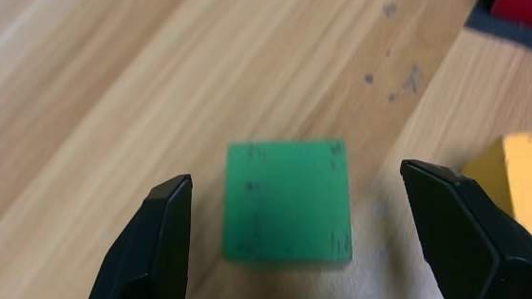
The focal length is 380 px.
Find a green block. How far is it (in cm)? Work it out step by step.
Position in the image: (287, 200)
Opposite edges: (283, 140), (287, 267)
Span in pixels = sqrt((287 - 283)^2 + (267 - 140)^2) = 127 px
True span ≈ 4.2 cm
Distance = focal length * true span / span in pixels = 380 * 4.2 / 127 = 12.6 cm
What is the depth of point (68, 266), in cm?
16.5
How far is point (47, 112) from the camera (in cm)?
19.8
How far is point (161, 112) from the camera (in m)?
0.188
